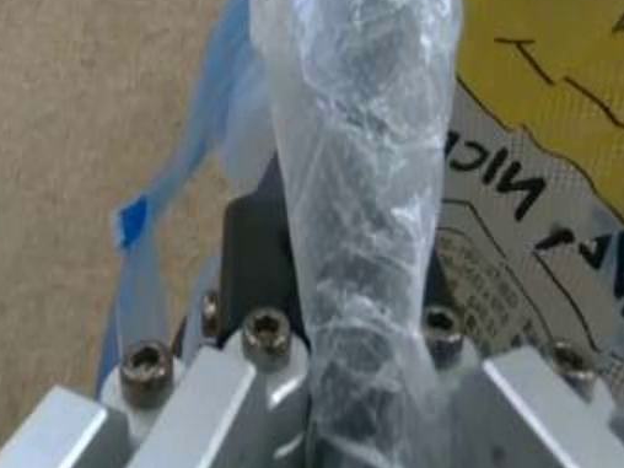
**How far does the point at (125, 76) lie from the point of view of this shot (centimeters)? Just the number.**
46.1

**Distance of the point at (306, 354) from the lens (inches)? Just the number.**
3.9

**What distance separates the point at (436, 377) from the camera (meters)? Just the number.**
0.099

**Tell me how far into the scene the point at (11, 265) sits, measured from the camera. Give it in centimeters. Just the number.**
39.0

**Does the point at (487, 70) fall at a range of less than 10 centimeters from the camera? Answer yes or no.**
No.

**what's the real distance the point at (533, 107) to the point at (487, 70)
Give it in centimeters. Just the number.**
2.2

